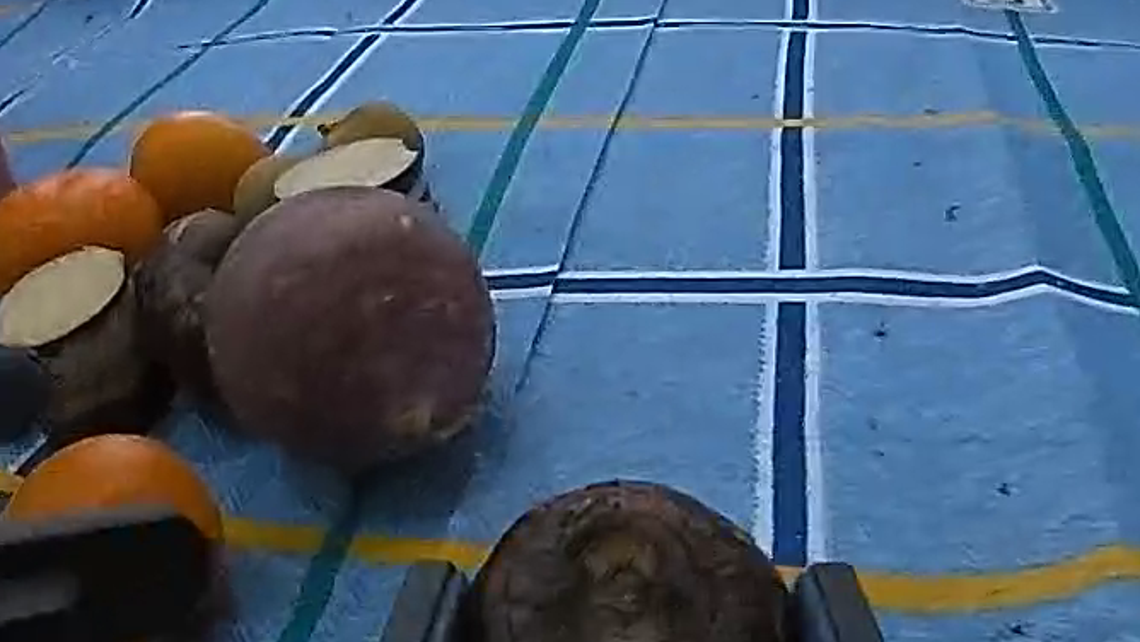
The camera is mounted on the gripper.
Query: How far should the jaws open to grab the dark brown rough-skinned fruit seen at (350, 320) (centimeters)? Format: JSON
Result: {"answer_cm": 4.8}
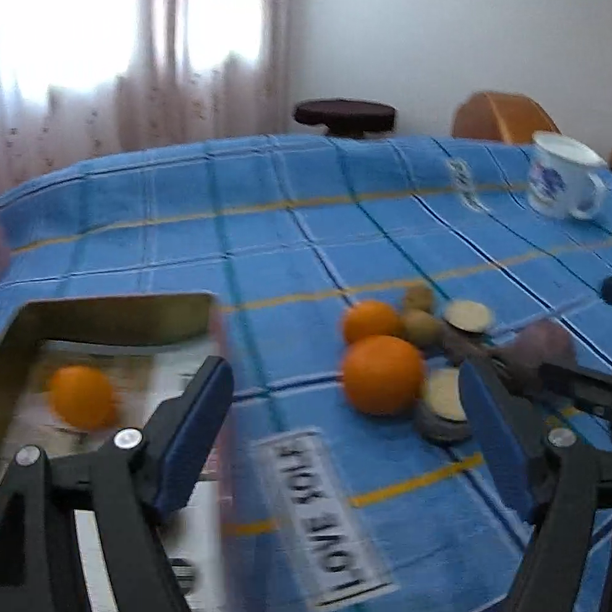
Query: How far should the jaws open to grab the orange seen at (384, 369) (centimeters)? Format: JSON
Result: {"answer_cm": 4.3}
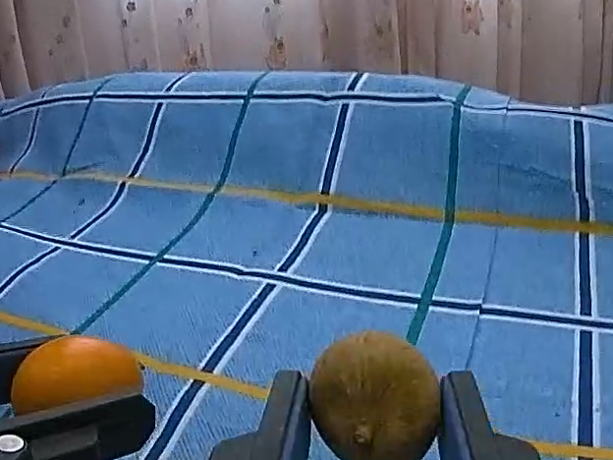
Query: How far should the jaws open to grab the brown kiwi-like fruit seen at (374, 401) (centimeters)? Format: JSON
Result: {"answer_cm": 2.8}
